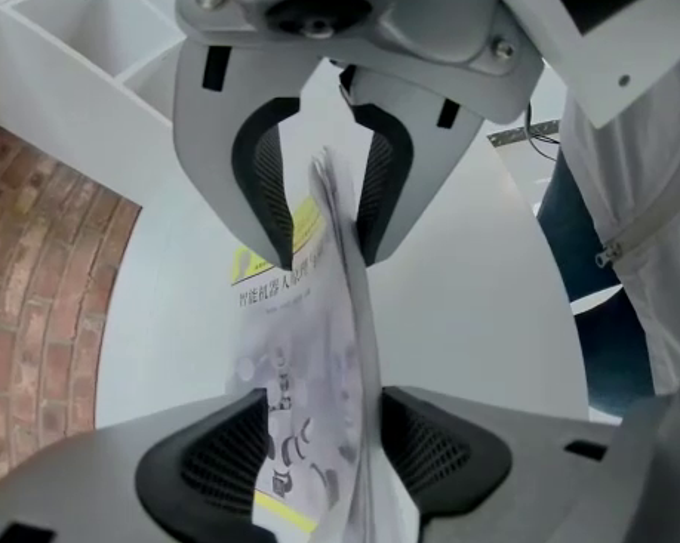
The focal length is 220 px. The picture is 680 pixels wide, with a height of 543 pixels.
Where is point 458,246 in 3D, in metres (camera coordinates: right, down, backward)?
(0.084, -0.018, -0.149)

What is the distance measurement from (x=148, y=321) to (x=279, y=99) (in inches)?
16.89

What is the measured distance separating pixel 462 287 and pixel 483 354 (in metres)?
0.044

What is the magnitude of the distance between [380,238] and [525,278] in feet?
0.327

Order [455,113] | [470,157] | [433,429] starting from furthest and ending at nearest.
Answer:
[470,157] > [455,113] > [433,429]

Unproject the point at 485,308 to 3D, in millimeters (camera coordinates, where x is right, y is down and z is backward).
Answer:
(92, 22, -128)

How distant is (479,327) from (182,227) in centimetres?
44.5

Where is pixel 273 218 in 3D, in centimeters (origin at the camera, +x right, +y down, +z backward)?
(-3.3, -2.7, -10.8)

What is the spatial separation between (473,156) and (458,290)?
118 mm

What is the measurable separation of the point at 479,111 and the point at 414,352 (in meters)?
0.134

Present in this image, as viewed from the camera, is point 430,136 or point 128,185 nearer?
point 430,136

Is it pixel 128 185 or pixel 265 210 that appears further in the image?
pixel 128 185

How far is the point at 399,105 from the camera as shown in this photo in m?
0.069

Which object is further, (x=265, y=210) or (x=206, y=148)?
(x=265, y=210)

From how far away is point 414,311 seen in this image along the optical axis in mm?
148

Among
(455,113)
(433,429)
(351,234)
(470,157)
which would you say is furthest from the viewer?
(470,157)

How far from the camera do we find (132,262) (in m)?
0.346

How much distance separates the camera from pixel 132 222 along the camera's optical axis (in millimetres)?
423

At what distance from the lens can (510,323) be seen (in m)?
0.118

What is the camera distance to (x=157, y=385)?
25.4 centimetres

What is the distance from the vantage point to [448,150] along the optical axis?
84mm

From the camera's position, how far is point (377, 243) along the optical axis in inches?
4.87

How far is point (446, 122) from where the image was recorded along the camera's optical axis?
7.5 centimetres
